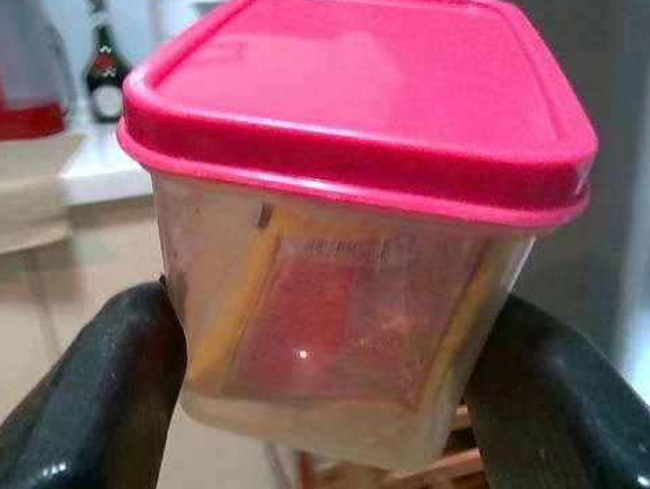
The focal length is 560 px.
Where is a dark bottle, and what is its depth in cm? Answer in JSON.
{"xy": [107, 57], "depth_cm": 99.8}
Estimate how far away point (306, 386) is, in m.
0.100
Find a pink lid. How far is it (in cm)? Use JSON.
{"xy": [353, 197], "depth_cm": 6.6}
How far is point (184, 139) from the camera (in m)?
0.068
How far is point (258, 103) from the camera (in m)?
0.070
